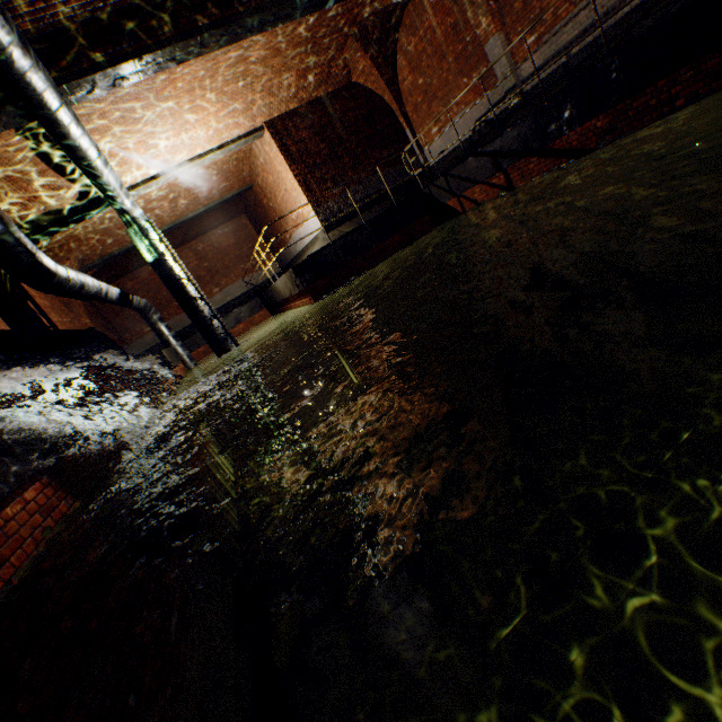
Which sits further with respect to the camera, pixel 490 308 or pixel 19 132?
pixel 490 308

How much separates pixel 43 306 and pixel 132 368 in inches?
294

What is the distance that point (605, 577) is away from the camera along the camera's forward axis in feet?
14.2

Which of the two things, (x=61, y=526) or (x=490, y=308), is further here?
(x=490, y=308)

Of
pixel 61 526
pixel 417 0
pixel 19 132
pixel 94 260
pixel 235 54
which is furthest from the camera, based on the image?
pixel 94 260

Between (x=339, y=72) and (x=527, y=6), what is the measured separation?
592 centimetres

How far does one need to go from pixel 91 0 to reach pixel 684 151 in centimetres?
961

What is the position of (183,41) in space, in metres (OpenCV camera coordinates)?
(-3.30, -5.93, 6.70)

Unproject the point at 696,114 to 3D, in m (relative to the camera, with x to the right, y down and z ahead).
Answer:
(5.16, -3.79, 5.55)

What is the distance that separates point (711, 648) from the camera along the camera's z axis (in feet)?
11.5

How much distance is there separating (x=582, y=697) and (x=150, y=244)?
43.3 feet

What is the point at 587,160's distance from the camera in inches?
283

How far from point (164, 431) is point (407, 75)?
530 inches

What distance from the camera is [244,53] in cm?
857

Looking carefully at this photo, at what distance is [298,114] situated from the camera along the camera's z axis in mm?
12211

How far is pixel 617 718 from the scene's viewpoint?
3348 mm

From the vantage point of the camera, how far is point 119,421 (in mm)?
5887

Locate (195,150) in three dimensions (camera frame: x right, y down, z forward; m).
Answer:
(-5.08, -6.47, 11.10)

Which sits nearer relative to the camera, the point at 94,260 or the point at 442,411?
the point at 442,411

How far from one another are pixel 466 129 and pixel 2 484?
541 inches

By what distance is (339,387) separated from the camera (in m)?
13.7

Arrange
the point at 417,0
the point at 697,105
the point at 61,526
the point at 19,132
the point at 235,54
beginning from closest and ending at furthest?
the point at 61,526
the point at 697,105
the point at 19,132
the point at 235,54
the point at 417,0

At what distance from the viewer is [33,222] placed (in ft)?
32.2
